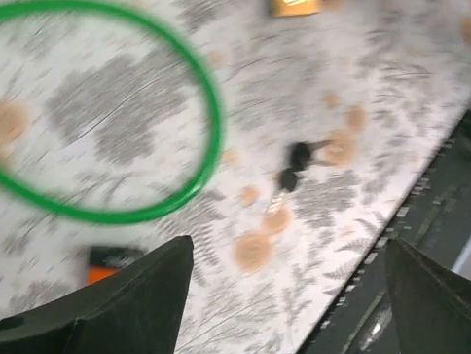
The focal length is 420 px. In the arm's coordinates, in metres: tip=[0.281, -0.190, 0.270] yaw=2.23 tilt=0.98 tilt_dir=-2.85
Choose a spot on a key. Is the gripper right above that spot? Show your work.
Key: pixel (288, 177)
Where the gripper would land: (158, 214)
Offset right in the image ~ 0.130 m
Offset up in the image ~ 0.037 m
Image right, in the arm's axes = (cos(yaw), sin(yaw)) = (cos(2.23), sin(2.23)) = (-0.612, 0.790)
Image up, in the arm's axes = (-sin(yaw), cos(yaw)) = (-0.790, -0.612)
Move = offset right * image right + offset up * image up = 0.130 * (-0.612, 0.790) + 0.037 * (-0.790, -0.612) = (-0.109, 0.080) m
Target = tip + move = (0.281, -0.190) + (-0.109, 0.080) = (0.172, -0.110) m
Length of the move = sqrt((-0.109)**2 + 0.080**2) = 0.135 m
Lined up (within 0.02 m)? 0.135 >= 0.02, so no
